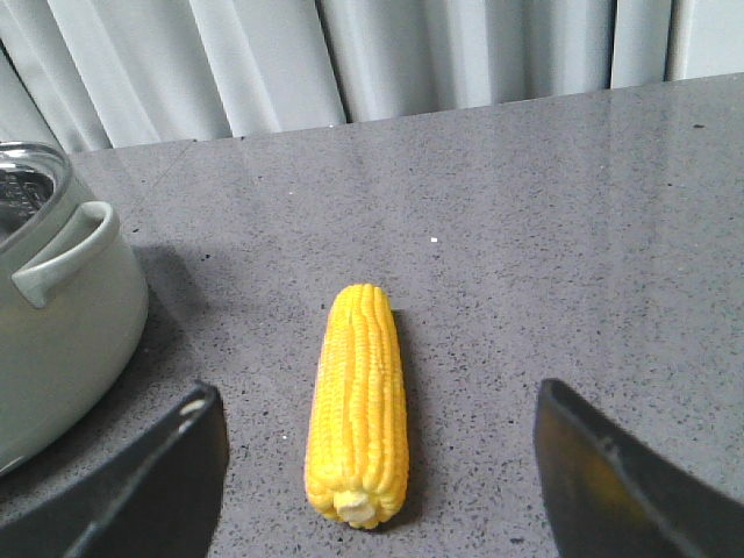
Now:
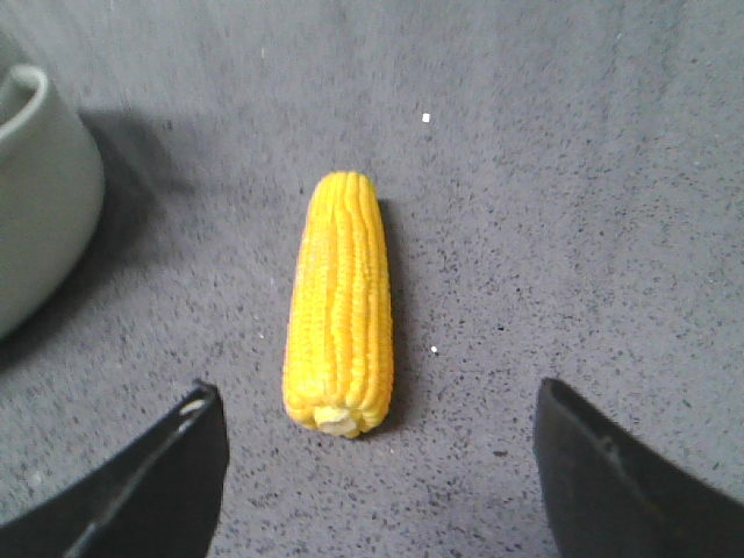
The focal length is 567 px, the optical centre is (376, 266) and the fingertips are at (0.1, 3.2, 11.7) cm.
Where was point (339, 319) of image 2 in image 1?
[356, 407]
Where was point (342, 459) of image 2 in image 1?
[362, 553]
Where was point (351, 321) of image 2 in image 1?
[367, 409]
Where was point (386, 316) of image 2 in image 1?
[400, 408]
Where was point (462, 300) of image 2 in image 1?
[472, 397]
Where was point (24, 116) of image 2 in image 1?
[91, 239]
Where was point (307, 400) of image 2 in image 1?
[327, 483]
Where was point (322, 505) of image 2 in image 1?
out of view
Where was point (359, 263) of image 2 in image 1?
[374, 359]
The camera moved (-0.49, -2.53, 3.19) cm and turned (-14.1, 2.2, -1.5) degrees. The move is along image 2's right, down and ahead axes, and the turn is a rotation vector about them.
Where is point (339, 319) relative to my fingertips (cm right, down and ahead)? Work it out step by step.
Match in image 1: (356, 407)
Lens distortion: small
Without the rotation = (356, 407) rotated by (14.1, -2.2, 1.5) degrees = (333, 264)
Disparity in y = 264 − 319 = -55 px
Pixels from centre = 264 − 266 = -2 px
Depth = (focal length × move down − pixels from centre × move ahead) ÷ disparity = (567 × (-2.53) − (-2) × 3.19) ÷ (-55) = (-1434.51 − (-6.38)) ÷ (-55) = -1428.13 ÷ (-55) = 26.0 cm
Right of the camera = (x − centre x) × depth ÷ focal length = (339 − 376) × 26.0 ÷ 567 = -1.7 cm
Down from the camera = (y − centre y) × depth ÷ focal length = (319 − 266) × 26.0 ÷ 567 = 2.4 cm
Offset = (right, down, depth) − fingertips = (-1.7, 2.4, 26.0) − (0.1, 3.2, 11.7) = (-1.8, -0.8, 14.3) cm
Between the fingers? no
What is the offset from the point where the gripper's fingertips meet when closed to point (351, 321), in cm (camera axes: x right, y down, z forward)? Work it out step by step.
Match in image 1: (367, 409)
Lens distortion: small
Without the rotation = (367, 409) rotated by (14.1, -2.2, 1.5) degrees = (344, 266)
Disparity in y = 266 − 321 = -55 px
Pixels from centre = 266 − 266 = 0 px
Depth = (focal length × move down − pixels from centre × move ahead) ÷ disparity = (567 × (-2.53) − 0 × 3.19) ÷ (-55) = (-1434.51 − 0) ÷ (-55) = -1434.51 ÷ (-55) = 26.1 cm
Right of the camera = (x − centre x) × depth ÷ focal length = (351 − 376) × 26.1 ÷ 567 = -1.2 cm
Down from the camera = (y − centre y) × depth ÷ focal length = (321 − 266) × 26.1 ÷ 567 = 2.5 cm
Offset = (right, down, depth) − fingertips = (-1.2, 2.5, 26.1) − (0.1, 3.2, 11.7) = (-1.3, -0.7, 14.4) cm
Between the fingers? no
